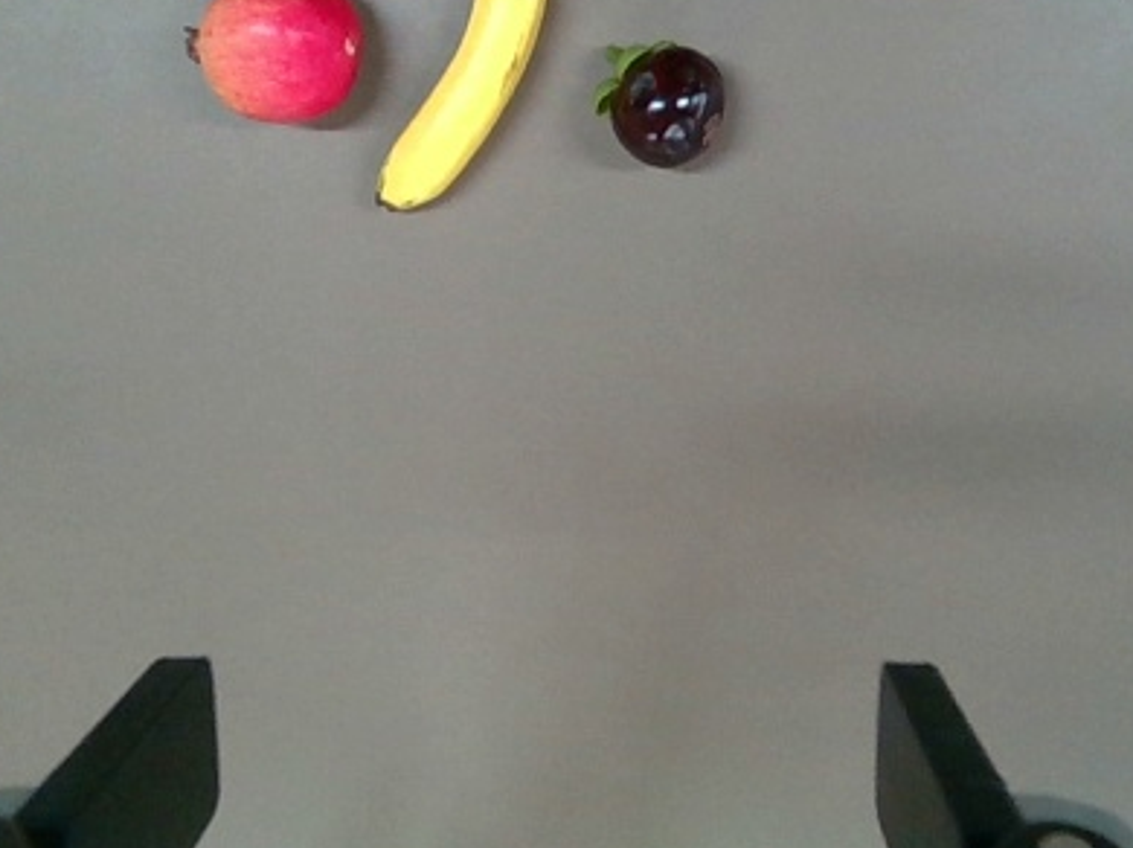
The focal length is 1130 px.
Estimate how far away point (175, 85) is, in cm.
61.1
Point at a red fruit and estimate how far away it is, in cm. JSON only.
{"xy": [274, 42], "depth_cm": 54.0}
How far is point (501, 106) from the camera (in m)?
0.580
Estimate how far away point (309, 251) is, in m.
0.625
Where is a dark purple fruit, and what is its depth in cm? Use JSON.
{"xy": [660, 100], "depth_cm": 55.4}
